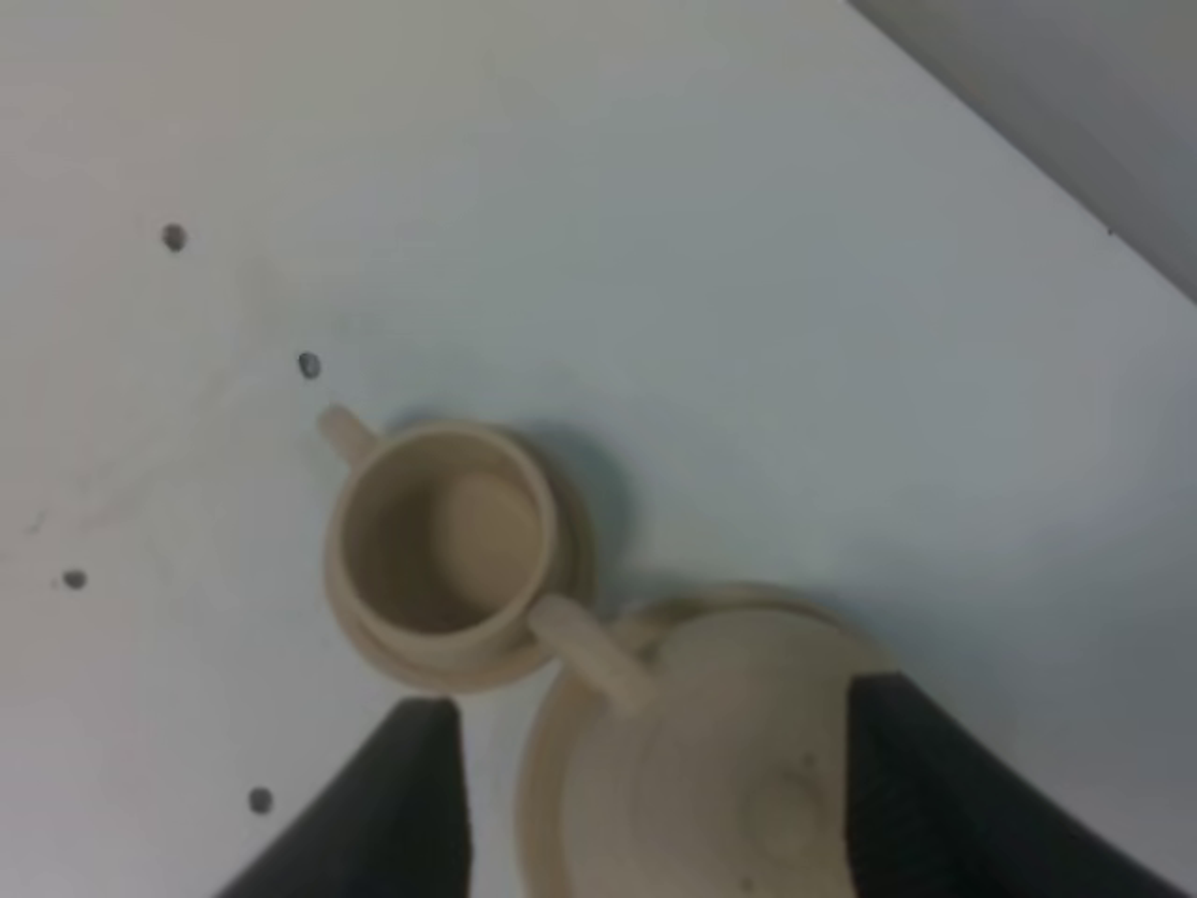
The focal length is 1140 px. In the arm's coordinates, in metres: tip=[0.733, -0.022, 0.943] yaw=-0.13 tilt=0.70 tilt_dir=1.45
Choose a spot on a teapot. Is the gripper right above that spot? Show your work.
Teapot: pixel (730, 775)
Going straight down, the gripper lands at: (596, 774)
Offset right in the image ≈ 0.026 m
Offset up in the image ≈ -0.001 m
Image right, in the arm's axes = (cos(yaw), sin(yaw)) = (cos(-0.13), sin(-0.13)) = (0.992, -0.130)
Image up, in the arm's axes = (-sin(yaw), cos(yaw)) = (0.130, 0.992)
Move = offset right × image right + offset up × image up = 0.026 × (0.992, -0.130) + (-0.001) × (0.130, 0.992) = (0.026, -0.004) m
Target = tip + move = (0.733, -0.022) + (0.026, -0.004) = (0.759, -0.026) m
Distance to move = √(0.026² + (-0.004)²) = 0.026 m
Lined up (within 0.02 m)? 0.026 ≥ 0.02, so no
